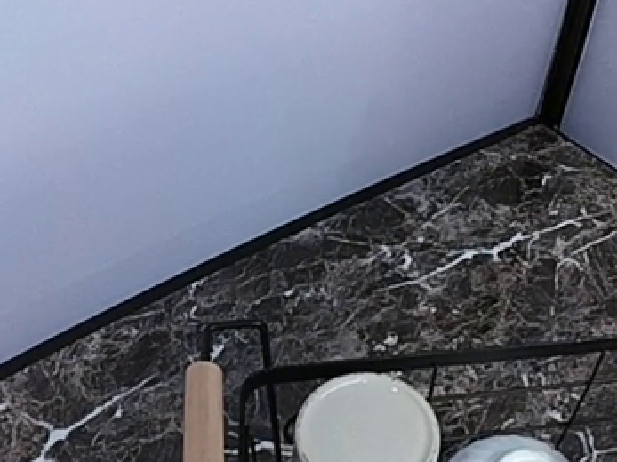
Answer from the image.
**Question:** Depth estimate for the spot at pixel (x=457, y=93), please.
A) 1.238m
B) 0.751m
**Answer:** B) 0.751m

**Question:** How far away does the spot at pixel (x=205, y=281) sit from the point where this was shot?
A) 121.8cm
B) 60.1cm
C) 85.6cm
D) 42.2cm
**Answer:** B) 60.1cm

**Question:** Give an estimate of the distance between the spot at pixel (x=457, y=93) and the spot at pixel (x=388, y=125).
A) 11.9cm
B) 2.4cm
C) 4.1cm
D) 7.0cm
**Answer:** A) 11.9cm

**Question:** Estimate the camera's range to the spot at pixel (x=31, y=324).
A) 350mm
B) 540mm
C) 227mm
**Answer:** B) 540mm

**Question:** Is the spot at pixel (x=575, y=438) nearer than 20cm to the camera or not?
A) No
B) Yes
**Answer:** A) No

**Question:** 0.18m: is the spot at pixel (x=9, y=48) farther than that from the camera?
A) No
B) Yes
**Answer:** B) Yes

